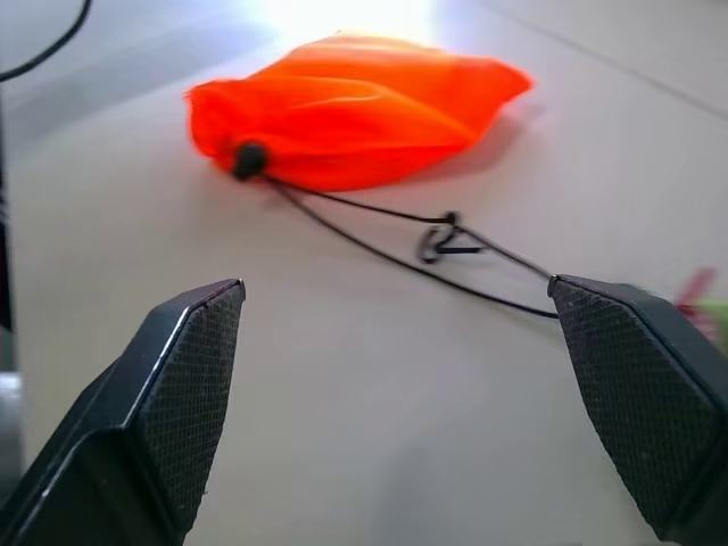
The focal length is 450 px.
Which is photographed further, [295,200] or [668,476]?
[295,200]

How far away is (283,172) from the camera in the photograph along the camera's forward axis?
25.5cm

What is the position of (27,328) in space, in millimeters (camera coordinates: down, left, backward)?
(26, 156, -209)

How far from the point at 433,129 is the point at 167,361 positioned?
0.214 metres

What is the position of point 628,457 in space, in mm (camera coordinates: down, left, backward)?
(31, -45, -73)

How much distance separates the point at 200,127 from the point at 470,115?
15.7cm

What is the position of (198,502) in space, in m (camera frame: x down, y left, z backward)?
(0.037, 0.026, -0.072)

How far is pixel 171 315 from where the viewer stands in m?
0.074

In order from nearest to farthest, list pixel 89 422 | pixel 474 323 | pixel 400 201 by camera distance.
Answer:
pixel 89 422, pixel 474 323, pixel 400 201

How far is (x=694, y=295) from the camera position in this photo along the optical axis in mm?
178

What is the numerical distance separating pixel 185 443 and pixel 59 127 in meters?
0.349

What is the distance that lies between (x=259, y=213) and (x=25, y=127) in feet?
0.732

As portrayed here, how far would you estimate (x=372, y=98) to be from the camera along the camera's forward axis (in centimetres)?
24.9

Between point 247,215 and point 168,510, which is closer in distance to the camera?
point 168,510

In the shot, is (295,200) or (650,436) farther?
(295,200)

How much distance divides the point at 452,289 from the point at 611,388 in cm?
12.0

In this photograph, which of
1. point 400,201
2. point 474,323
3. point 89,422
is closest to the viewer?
point 89,422

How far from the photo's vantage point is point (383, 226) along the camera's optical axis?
0.229 meters

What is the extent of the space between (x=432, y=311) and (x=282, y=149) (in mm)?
125

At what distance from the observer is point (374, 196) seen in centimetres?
24.8

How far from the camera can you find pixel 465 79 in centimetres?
26.9

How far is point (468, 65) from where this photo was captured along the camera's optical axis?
0.890ft

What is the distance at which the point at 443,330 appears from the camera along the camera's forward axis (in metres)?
0.184
